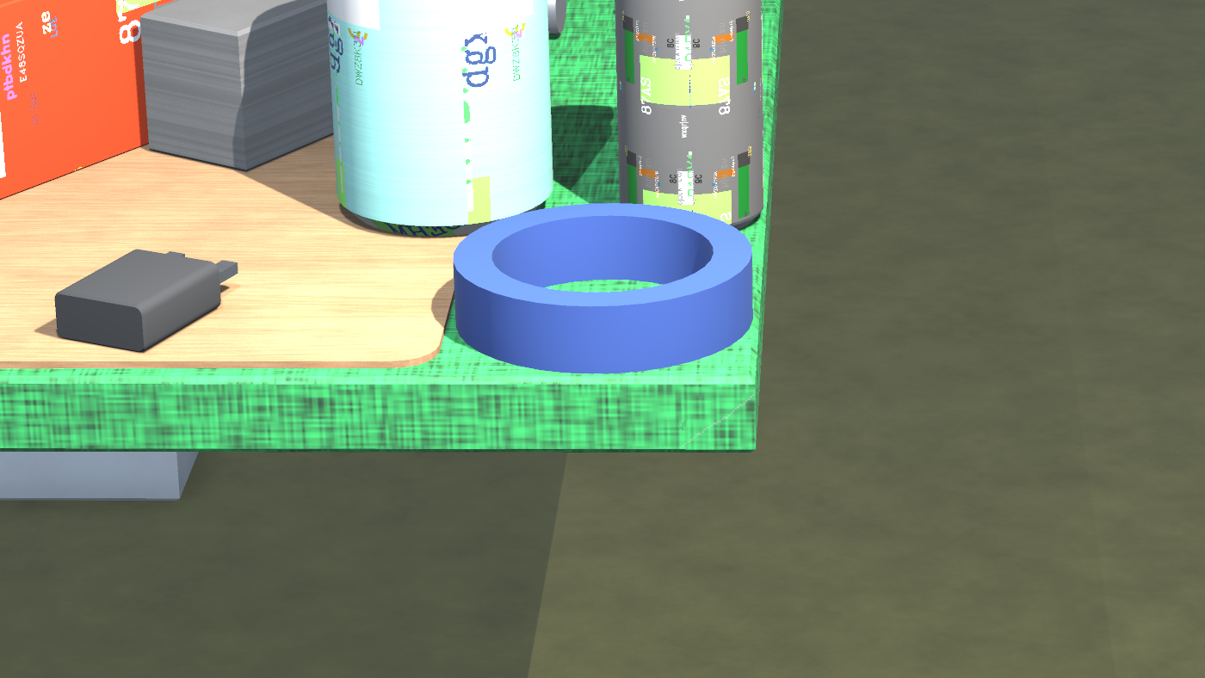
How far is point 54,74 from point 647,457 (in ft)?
6.961

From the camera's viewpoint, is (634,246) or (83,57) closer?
(634,246)

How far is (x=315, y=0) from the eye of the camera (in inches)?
59.15

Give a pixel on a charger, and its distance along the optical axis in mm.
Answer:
(140, 299), 1311 mm

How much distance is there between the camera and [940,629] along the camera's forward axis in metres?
3.216

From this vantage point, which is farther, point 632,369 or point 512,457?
point 512,457

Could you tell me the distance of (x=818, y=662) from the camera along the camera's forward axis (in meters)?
3.163

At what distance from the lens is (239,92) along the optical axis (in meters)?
1.473

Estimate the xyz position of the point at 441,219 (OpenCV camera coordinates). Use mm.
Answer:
(-58, -43, 1405)

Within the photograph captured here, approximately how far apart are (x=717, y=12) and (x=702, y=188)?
2.59 inches

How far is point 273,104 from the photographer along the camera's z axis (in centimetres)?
149.0

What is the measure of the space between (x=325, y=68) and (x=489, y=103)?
0.137 m

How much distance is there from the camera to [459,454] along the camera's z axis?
3584 millimetres

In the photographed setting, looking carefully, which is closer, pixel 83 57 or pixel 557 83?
pixel 83 57

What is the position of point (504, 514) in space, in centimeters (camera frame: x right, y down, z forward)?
(-8.7, 15.6, 345.6)

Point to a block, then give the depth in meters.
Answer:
(237, 79), 1.472 meters

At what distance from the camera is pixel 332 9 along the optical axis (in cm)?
140.2

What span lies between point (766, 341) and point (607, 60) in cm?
222.4

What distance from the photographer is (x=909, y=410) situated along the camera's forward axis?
3.656 meters
